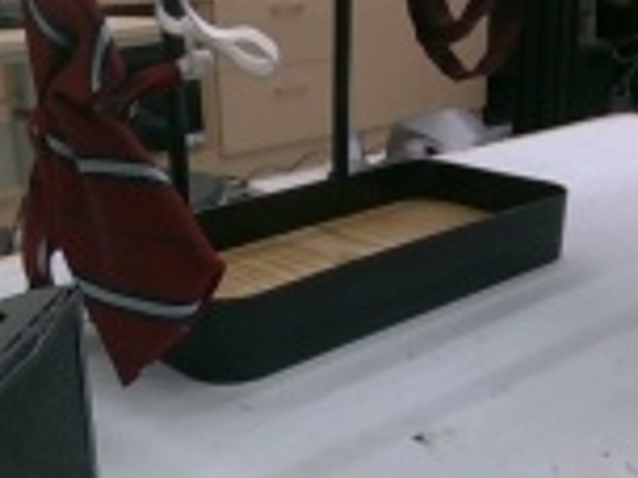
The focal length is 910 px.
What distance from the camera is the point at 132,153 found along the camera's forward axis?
26.2cm

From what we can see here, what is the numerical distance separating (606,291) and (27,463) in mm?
324

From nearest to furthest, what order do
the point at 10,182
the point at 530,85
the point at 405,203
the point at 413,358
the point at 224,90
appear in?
the point at 413,358, the point at 405,203, the point at 530,85, the point at 10,182, the point at 224,90

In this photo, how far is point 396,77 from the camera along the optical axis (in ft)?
11.67

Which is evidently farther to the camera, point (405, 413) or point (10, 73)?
point (10, 73)

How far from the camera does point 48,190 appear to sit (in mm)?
294

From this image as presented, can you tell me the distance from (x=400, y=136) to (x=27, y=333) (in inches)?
105.93

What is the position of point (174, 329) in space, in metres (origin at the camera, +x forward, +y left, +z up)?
(0.258, 0.041, -0.026)

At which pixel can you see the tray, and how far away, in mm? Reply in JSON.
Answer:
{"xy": [379, 270], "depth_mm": 331}

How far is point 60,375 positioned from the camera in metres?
0.09

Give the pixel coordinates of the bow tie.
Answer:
(94, 190)

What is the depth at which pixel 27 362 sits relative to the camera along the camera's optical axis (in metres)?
0.09

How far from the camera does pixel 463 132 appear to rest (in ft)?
8.76

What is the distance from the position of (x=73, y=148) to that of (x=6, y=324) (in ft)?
0.63

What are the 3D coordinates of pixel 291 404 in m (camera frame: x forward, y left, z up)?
(0.289, 0.009, -0.053)

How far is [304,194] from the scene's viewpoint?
43.1 cm

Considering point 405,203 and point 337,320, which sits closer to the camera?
point 337,320

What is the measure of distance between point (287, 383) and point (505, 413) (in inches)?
2.88

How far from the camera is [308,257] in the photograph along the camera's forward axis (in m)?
0.40
